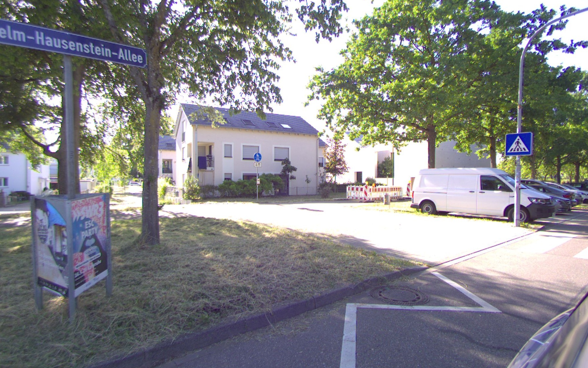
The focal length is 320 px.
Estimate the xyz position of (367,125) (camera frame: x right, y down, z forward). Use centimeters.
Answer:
(464, -353, 2020)

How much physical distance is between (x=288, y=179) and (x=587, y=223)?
79.5 feet

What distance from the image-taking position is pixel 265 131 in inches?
1353

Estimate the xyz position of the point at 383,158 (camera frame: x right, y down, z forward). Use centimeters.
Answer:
(1594, -435, 5733)

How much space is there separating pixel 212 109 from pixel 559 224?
15.1m

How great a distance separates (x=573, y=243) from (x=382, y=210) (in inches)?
317

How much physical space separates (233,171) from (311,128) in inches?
438

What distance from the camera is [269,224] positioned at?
35.3 ft

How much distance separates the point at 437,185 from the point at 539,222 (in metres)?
3.81

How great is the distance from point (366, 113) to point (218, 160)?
56.7ft

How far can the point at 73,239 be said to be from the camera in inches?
269

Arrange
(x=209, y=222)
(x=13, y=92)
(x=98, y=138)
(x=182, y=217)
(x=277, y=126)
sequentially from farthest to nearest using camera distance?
(x=277, y=126) → (x=98, y=138) → (x=13, y=92) → (x=182, y=217) → (x=209, y=222)

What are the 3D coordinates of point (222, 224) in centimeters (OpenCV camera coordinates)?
(-217, 117, 966)

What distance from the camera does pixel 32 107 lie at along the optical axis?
1365cm

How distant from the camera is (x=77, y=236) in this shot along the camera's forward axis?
7057 mm

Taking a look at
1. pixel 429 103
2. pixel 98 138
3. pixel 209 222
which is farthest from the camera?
pixel 98 138

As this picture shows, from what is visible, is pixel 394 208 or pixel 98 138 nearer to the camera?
pixel 394 208

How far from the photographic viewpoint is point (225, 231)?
8.34m

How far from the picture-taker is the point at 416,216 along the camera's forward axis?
43.0 feet

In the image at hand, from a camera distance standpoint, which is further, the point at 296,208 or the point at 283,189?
the point at 283,189

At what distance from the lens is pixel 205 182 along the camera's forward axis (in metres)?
31.3

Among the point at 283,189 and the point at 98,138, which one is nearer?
the point at 98,138

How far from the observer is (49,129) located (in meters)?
15.6
